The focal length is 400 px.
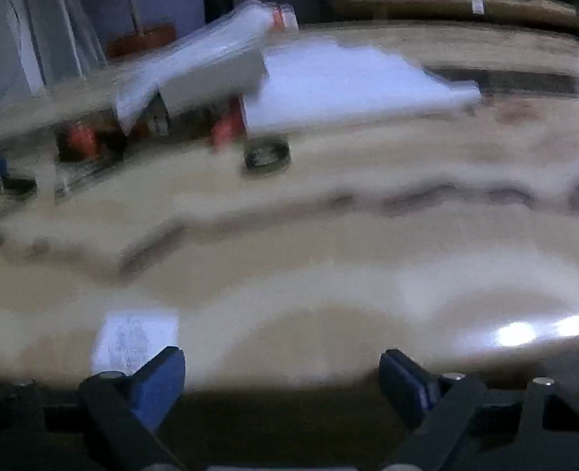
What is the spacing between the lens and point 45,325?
200 mm

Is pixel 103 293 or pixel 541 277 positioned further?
pixel 103 293

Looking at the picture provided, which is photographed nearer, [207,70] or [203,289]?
[203,289]

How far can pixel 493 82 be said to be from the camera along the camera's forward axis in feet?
1.363

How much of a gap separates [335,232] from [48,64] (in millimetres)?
1434

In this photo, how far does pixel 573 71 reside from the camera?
0.465 m

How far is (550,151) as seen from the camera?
0.284 m

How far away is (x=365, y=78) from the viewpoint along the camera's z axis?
383 mm

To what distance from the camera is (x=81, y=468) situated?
5.1 centimetres

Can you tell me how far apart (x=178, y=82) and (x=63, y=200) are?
0.446ft

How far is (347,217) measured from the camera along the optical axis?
0.795ft

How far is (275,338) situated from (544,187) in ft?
0.696

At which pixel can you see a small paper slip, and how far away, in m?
(133, 339), 0.188 m

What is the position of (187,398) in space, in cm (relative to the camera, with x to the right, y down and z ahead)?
(-4.4, 7.0, 16.4)

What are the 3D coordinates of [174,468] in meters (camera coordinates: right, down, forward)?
(-0.018, 0.037, 0.055)

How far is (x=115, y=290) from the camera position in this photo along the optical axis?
0.217 meters

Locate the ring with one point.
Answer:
(266, 154)

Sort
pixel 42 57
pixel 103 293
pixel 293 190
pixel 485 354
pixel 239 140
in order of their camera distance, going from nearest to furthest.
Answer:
pixel 485 354 < pixel 103 293 < pixel 293 190 < pixel 239 140 < pixel 42 57

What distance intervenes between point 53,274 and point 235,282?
12.8cm
